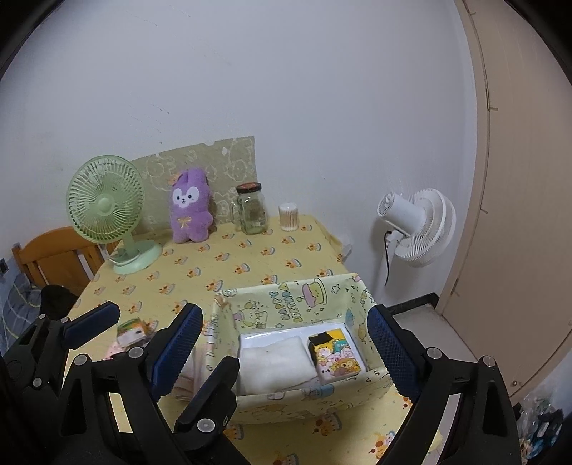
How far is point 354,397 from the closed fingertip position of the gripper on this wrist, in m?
0.144

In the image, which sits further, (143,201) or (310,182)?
(310,182)

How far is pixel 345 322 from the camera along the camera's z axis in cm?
31.1

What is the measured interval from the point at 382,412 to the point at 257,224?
0.547m

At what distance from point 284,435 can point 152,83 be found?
2.884ft

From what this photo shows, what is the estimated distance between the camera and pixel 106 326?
0.116 m

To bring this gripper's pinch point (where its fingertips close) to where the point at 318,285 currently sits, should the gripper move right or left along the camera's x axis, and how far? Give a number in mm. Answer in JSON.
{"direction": "right", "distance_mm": 44}

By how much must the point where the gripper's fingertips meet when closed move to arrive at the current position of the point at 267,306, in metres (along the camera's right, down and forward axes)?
(-0.023, 0.044, 0.158)

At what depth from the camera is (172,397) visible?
0.220 meters

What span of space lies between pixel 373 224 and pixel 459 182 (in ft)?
1.787

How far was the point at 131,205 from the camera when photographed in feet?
1.387

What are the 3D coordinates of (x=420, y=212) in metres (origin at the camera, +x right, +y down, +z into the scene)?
(0.447, -0.111, 0.621)

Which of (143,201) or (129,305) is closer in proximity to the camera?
(129,305)

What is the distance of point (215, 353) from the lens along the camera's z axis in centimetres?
20.0

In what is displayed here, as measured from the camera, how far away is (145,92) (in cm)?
46.1

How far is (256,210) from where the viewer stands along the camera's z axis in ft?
1.995

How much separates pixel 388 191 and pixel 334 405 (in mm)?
785

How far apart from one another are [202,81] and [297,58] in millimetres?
300

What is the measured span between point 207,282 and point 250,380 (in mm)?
272

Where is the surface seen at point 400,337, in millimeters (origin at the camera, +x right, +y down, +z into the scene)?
(50, 39, 79)

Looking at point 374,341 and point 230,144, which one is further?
point 230,144

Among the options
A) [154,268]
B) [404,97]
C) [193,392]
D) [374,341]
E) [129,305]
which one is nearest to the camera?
[374,341]

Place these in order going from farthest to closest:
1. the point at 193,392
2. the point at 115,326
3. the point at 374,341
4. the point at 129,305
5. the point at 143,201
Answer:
1. the point at 143,201
2. the point at 129,305
3. the point at 115,326
4. the point at 193,392
5. the point at 374,341

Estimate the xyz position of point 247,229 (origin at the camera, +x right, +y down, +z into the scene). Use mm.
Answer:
(-107, -48, 633)

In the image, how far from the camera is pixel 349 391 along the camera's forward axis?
16.1cm

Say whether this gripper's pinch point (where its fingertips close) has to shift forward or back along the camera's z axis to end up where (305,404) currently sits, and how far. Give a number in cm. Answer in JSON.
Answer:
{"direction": "forward", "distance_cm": 3.3}

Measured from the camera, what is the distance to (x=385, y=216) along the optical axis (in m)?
0.639
